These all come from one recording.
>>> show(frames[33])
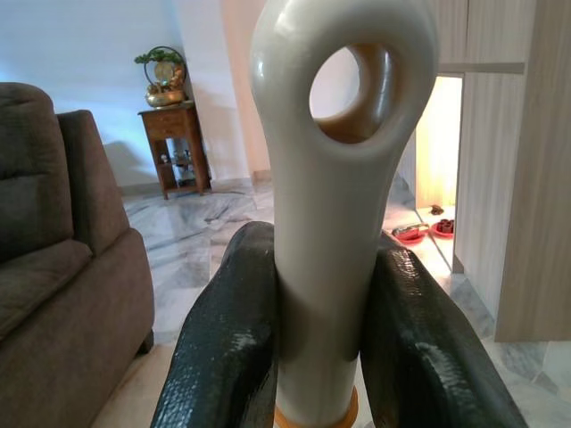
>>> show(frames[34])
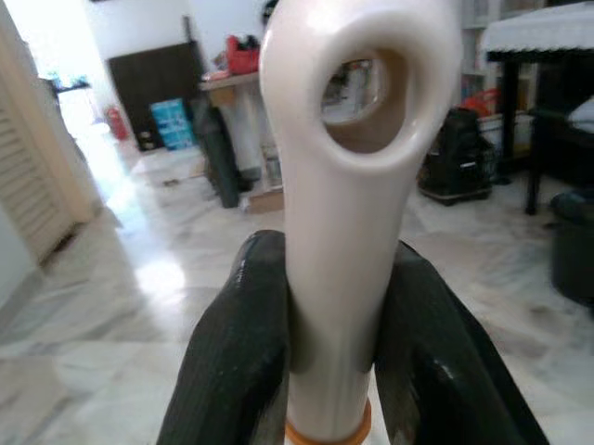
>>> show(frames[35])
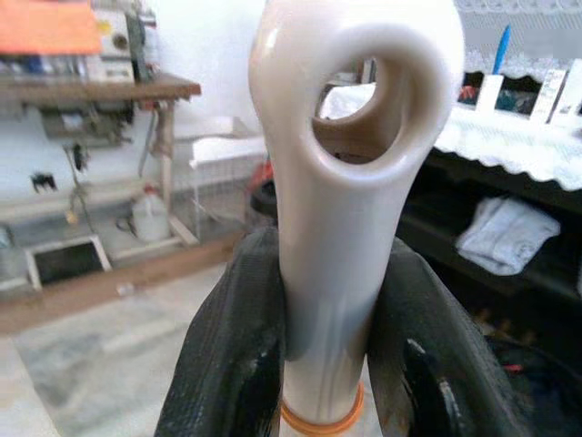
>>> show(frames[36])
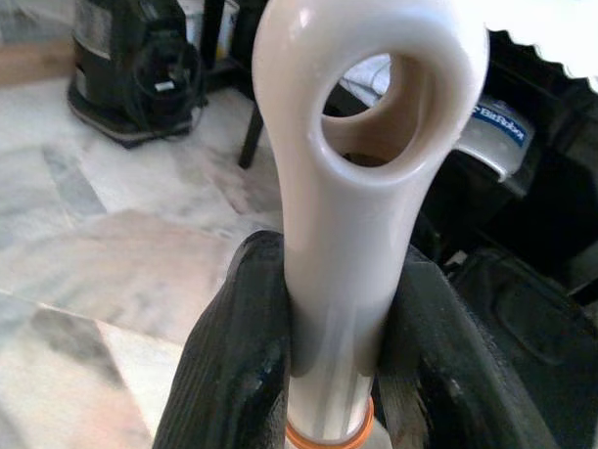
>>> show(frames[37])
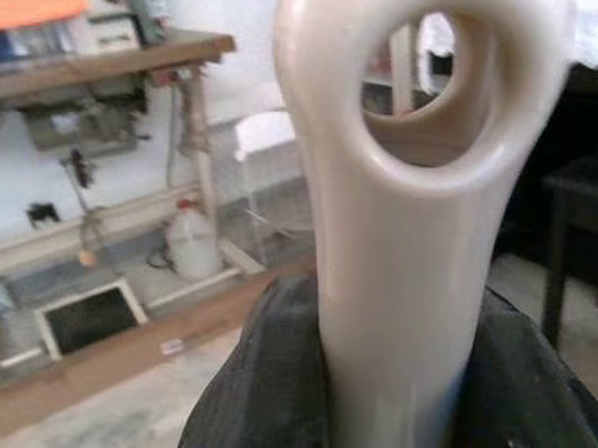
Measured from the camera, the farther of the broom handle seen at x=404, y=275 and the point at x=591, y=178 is the point at x=591, y=178.
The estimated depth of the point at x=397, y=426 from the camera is 2.8 in.
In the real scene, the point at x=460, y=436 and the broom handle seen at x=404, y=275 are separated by 1.3 in, point to point.
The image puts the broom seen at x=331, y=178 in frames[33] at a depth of 2.3 in.
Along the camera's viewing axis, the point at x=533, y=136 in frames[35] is 32.3 in out.
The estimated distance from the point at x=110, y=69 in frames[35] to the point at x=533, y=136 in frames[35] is 47.8 in.
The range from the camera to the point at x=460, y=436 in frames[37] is 3.0 in.
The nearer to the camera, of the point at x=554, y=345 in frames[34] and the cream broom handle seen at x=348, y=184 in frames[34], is the cream broom handle seen at x=348, y=184 in frames[34].
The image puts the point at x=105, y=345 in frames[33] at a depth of 36.7 in.
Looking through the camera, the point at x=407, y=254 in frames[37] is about 2.3 in away.
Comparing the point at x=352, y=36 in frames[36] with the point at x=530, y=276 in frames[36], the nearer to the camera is the point at x=352, y=36 in frames[36].
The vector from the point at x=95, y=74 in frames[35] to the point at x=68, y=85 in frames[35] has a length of 4.1 in.
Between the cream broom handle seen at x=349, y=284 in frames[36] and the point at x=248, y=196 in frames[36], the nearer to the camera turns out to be the cream broom handle seen at x=349, y=284 in frames[36].
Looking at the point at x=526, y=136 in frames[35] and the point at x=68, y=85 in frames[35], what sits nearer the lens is the point at x=526, y=136 in frames[35].
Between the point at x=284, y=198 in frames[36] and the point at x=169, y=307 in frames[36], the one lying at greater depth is the point at x=169, y=307 in frames[36].
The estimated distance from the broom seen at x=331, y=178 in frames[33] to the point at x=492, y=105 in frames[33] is 44.2 in.
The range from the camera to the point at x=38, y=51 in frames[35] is 41.5 in.
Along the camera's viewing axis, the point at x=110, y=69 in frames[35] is 46.3 in out.
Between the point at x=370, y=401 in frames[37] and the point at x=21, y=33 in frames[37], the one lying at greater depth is the point at x=21, y=33 in frames[37].
